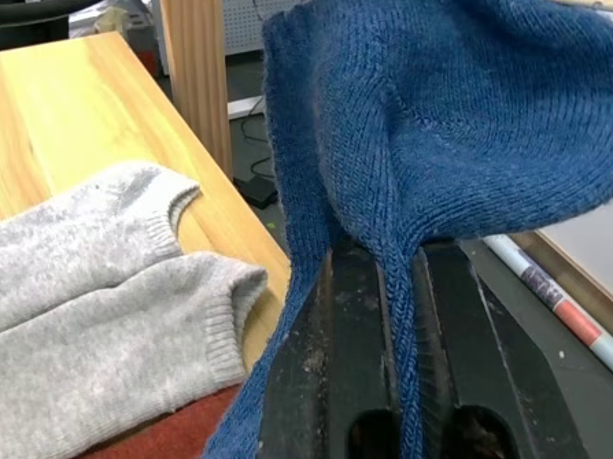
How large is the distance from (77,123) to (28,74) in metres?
0.102

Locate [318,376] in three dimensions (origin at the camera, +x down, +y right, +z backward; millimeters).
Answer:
(18, 2, -68)

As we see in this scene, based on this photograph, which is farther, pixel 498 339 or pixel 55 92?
pixel 55 92

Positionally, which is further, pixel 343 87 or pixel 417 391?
pixel 343 87

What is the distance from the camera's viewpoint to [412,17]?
0.103 meters

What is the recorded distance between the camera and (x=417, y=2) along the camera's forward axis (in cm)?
10.4

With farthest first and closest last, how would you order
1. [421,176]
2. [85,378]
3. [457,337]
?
[85,378], [421,176], [457,337]

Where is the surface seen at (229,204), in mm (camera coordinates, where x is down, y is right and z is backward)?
(-17, -50, -357)

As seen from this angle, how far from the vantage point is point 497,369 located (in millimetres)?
65

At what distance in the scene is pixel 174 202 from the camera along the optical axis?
0.340 metres

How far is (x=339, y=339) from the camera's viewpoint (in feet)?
0.227

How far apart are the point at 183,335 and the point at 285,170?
0.580 feet

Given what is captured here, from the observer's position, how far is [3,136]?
0.415 m

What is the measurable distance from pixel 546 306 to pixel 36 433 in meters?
1.066

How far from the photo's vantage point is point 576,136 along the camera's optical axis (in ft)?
0.295

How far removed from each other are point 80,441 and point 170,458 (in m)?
0.036

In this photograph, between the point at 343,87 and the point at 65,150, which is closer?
the point at 343,87

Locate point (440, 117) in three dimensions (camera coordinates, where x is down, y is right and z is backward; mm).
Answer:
(-22, 26, -103)

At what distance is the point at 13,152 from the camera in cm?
39.9

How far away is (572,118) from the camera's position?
0.301 ft

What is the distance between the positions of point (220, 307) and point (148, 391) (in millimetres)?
50

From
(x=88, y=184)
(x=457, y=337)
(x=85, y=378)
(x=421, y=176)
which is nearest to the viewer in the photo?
(x=457, y=337)
